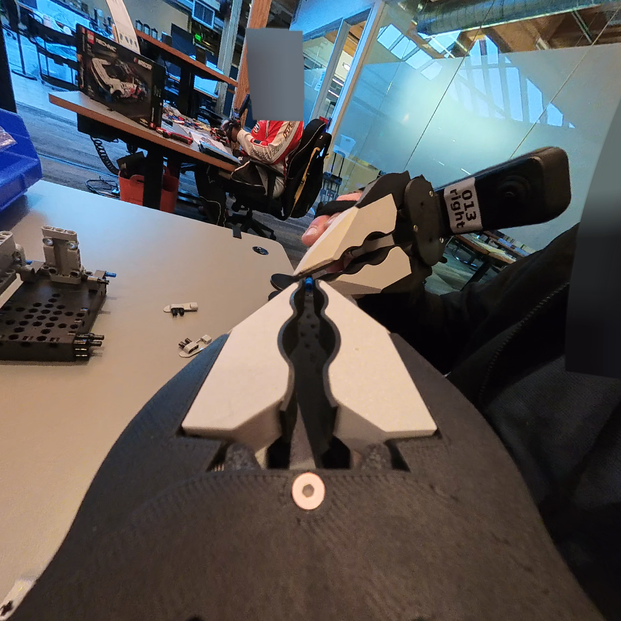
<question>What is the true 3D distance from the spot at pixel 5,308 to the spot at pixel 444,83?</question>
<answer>Close to 3025 mm.</answer>
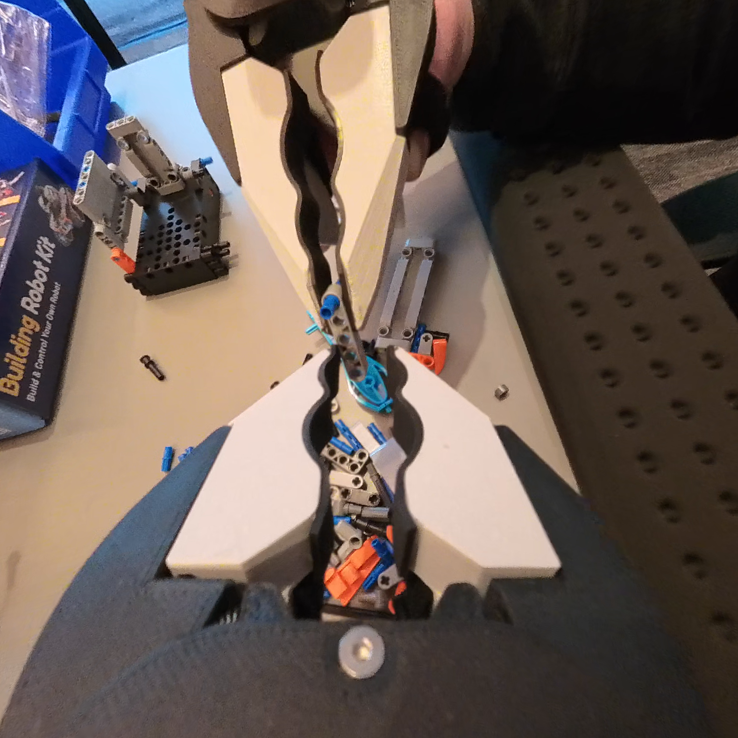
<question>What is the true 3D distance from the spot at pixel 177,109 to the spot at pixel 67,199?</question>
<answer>Close to 167 mm.</answer>
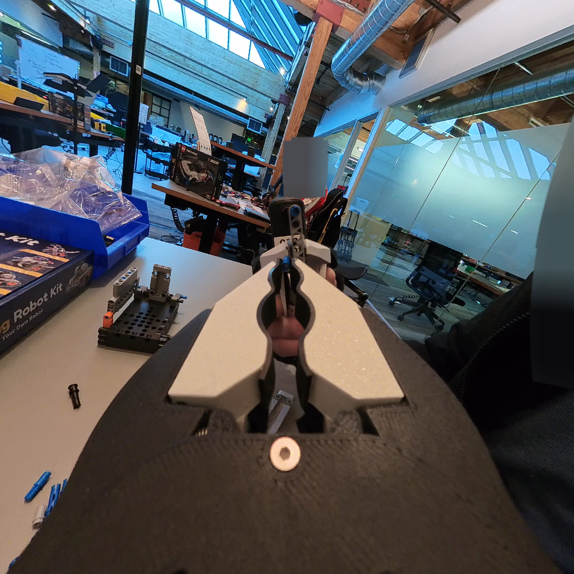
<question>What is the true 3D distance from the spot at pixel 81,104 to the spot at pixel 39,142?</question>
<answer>Close to 593 mm.</answer>
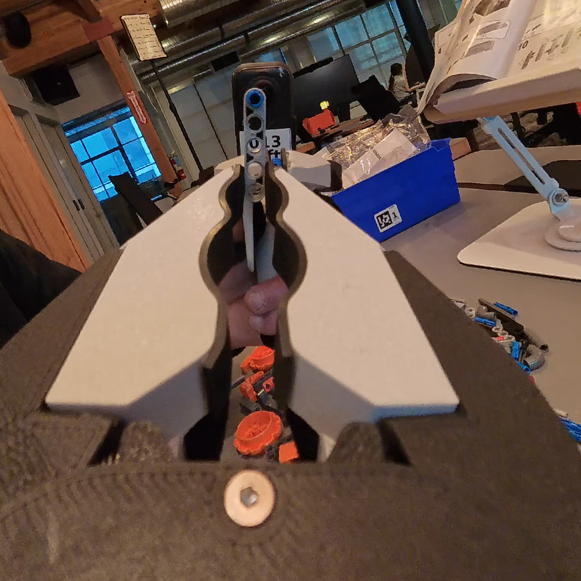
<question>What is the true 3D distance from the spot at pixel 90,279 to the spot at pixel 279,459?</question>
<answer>Close to 281 mm.</answer>
